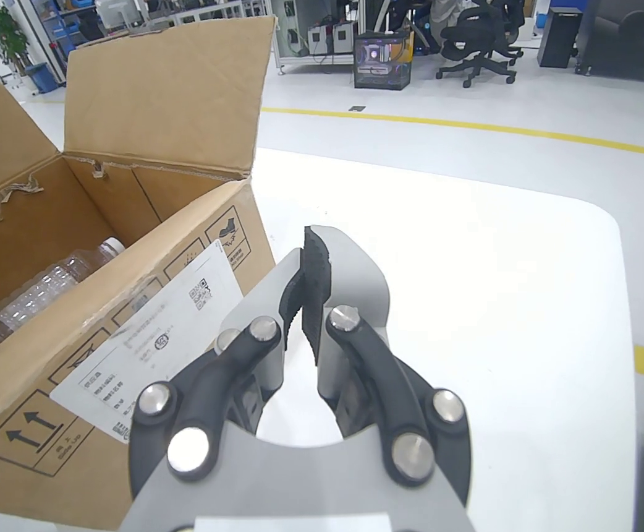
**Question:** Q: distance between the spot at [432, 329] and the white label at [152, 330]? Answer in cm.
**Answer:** 24.1 centimeters

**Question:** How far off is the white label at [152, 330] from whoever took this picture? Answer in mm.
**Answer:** 174 millimeters

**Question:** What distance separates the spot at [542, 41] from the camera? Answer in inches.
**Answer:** 98.3 inches

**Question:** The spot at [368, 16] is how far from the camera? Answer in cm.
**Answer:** 256.9 centimeters

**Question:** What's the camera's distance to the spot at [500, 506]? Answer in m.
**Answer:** 0.197 meters

